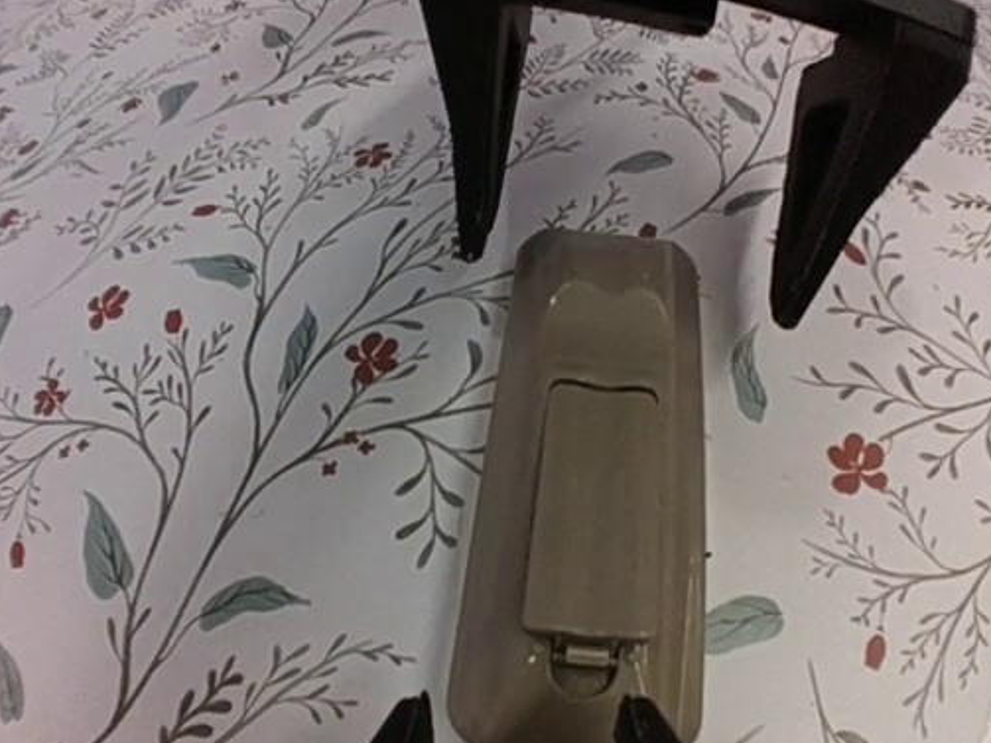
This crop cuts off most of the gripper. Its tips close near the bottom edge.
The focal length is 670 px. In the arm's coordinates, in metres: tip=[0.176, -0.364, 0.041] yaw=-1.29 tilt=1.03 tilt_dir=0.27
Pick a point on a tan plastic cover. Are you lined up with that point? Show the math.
Tan plastic cover: pixel (584, 580)
Going straight down, the gripper lands at: (524, 732)
Error right in the image ≈ 0.011 m
Error up in the image ≈ 0.026 m
Image right, in the arm's axes = (cos(yaw), sin(yaw)) = (cos(-1.29), sin(-1.29)) = (0.277, -0.961)
Image up, in the arm's axes = (-sin(yaw), cos(yaw)) = (0.961, 0.277)
Move = error right × image right + error up × image up = 0.011 × (0.277, -0.961) + 0.026 × (0.961, 0.277) = (0.028, -0.003) m
New position = tip + move = (0.176, -0.364) + (0.028, -0.003) = (0.204, -0.367) m
Length of the move = √(0.028² + (-0.003)²) = 0.028 m
Lined up (within 0.02 m)? 0.028 ≥ 0.02, so no
